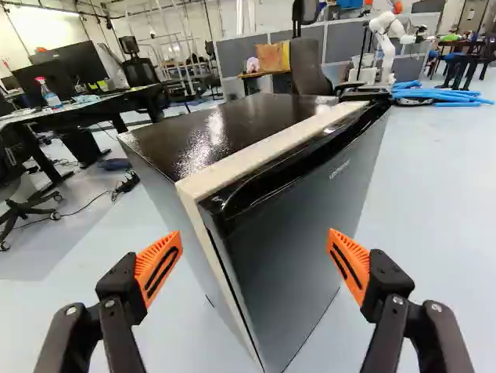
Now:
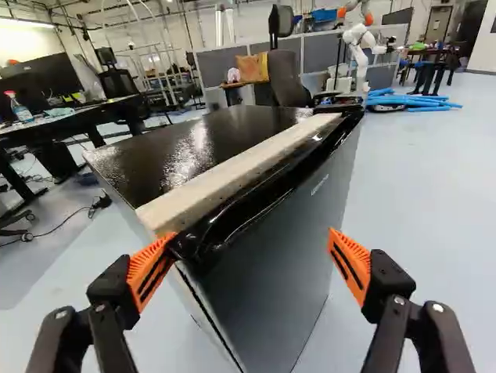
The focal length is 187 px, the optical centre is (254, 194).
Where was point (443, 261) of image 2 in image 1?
[462, 262]
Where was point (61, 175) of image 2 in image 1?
[86, 160]
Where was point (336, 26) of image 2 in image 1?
[362, 13]
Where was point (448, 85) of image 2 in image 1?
[481, 79]
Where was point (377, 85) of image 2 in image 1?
[403, 77]
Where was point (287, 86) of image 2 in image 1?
[308, 76]
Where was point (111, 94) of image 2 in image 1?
[133, 83]
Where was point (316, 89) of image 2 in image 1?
[338, 80]
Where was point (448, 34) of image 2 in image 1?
[484, 24]
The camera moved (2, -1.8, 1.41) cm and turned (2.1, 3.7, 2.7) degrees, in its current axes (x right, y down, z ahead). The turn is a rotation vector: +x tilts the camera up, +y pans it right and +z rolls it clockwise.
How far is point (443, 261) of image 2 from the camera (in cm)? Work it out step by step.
Same point in image 1: (462, 262)
Lens distortion: too large to triangulate
Depth by eye ≈ 91.5 cm
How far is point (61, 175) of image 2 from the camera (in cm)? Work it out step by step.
Same point in image 1: (86, 160)
Lens distortion: small
Corrected for the turn = (86, 160) rotated by (-2.1, -3.7, -2.7) degrees = (62, 174)
Disparity in x = 62 − 61 = 1 px, too small to triangulate
Depth by eye ≈ 252.5 cm
